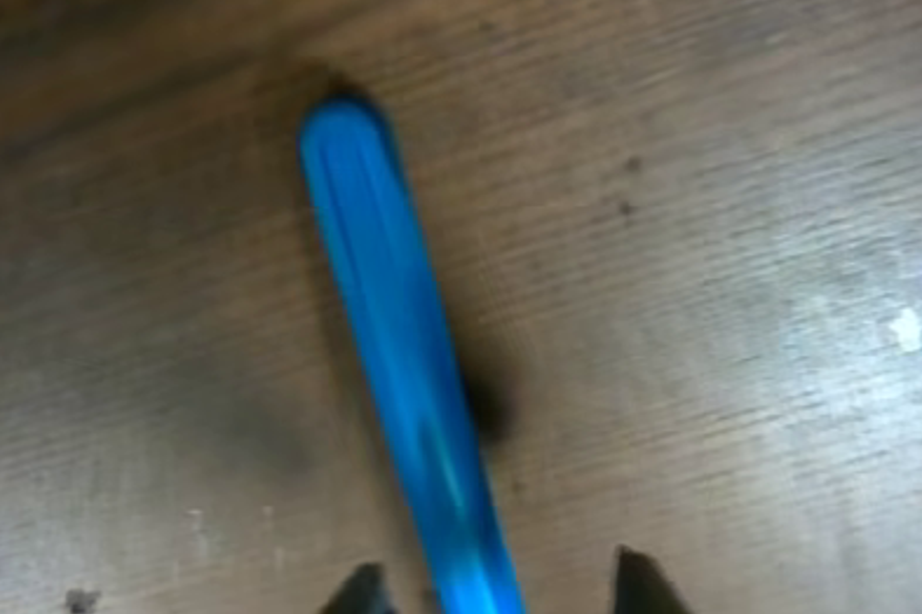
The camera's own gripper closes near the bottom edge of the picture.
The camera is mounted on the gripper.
[request] From the gripper's perspective, how far above or below its aim is the blue toothbrush at (350, 162)?
[reply] 2.0 inches up
[request] Relative to where the hand is now, is the blue toothbrush at (350, 162) left or right?
[reply] left
[request] The blue toothbrush at (350, 162): how far in front of the fingers, along the direction the hand points?
[reply] 0.6 inches
